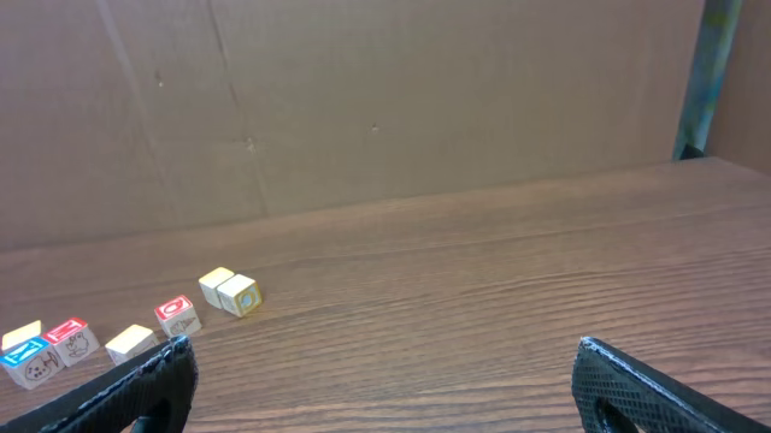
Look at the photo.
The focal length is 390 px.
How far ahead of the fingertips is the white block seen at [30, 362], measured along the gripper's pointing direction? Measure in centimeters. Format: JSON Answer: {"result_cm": 19.0}
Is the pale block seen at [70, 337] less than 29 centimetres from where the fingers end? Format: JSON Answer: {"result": false}
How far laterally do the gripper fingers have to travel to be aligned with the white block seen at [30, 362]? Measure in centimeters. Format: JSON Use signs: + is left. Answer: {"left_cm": 32.1}
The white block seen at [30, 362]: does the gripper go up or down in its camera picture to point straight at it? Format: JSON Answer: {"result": "down"}
